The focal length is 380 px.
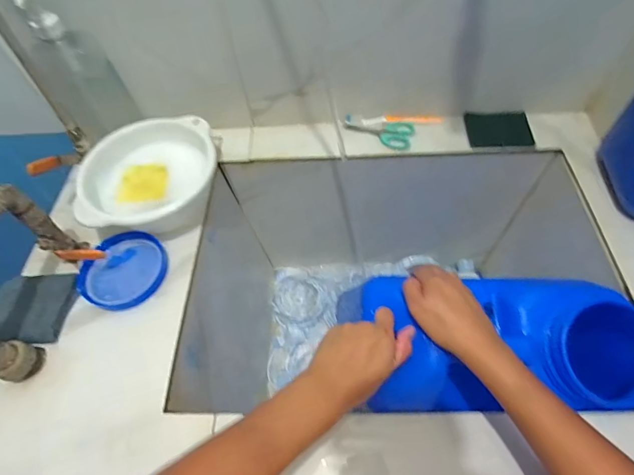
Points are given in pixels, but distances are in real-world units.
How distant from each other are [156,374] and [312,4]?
547mm

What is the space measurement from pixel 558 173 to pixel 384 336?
46.8 centimetres

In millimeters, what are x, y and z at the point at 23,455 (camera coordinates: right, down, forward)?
(-339, 252, 436)

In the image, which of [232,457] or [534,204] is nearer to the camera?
[232,457]

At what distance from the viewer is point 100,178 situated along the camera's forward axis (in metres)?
0.59

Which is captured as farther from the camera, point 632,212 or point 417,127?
point 417,127

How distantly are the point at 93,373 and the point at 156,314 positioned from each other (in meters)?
0.10

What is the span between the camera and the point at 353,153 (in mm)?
645

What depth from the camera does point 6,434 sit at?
451 mm

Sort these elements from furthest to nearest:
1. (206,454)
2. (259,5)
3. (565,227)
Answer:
(565,227) → (259,5) → (206,454)

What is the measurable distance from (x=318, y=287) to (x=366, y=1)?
0.59 meters

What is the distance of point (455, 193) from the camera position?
773mm

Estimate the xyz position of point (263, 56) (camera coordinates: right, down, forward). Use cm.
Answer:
(-8.3, -28.3, 58.8)

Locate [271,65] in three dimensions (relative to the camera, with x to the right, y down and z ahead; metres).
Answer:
(-0.073, -0.273, 0.599)

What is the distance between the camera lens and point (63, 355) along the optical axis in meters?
0.50

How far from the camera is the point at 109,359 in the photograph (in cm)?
49.3

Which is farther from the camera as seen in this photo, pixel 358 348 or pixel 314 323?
pixel 314 323

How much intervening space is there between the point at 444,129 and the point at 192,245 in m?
0.47

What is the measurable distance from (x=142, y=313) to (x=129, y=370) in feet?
0.27

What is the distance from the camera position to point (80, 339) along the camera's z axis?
1.684 ft

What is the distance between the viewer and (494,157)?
27.03 inches

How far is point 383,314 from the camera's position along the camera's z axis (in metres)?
0.41

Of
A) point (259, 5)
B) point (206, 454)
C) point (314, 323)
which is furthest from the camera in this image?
point (314, 323)
